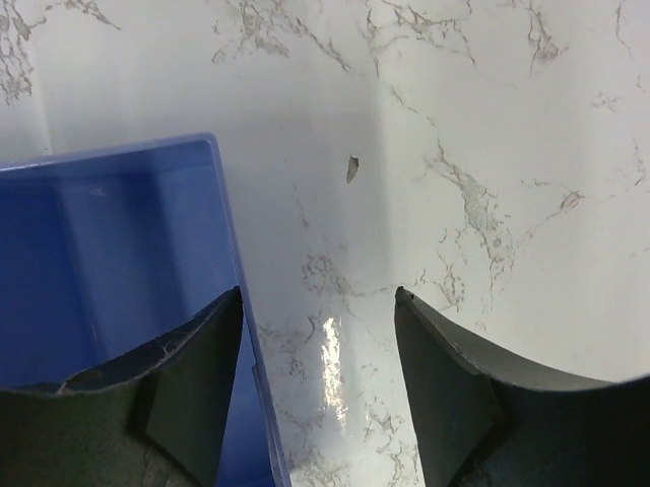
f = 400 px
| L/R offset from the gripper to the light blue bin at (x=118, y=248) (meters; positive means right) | -0.089 |
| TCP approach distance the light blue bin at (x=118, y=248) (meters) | 0.033 |
